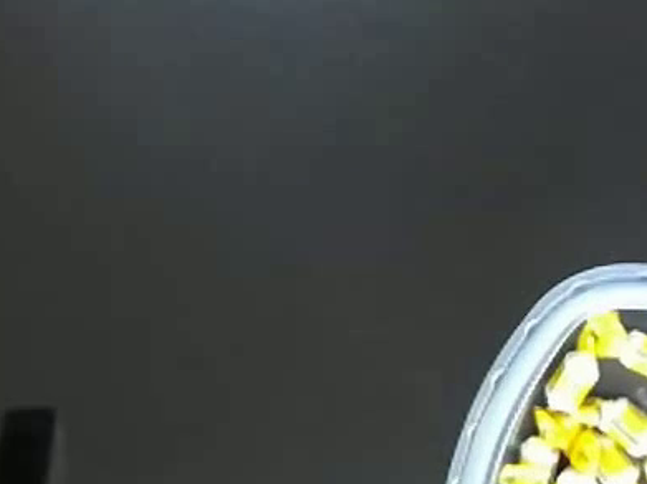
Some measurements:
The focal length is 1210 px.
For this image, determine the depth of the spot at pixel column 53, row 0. Roughly 535 mm.
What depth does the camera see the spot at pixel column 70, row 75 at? Roughly 539 mm.
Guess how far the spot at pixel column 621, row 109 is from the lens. Roughly 502 mm.
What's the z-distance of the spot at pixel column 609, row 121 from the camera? Roughly 504 mm.
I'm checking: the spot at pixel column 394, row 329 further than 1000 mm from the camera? No.
